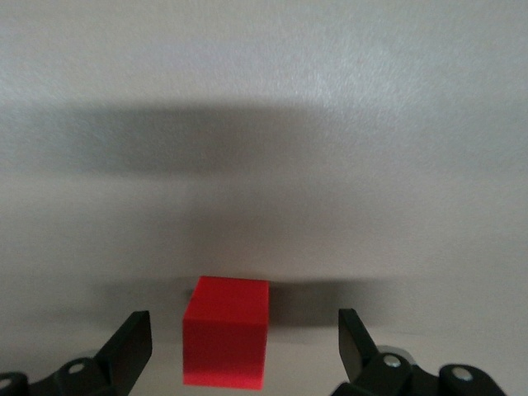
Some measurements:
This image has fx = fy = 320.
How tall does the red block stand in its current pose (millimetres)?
32 mm

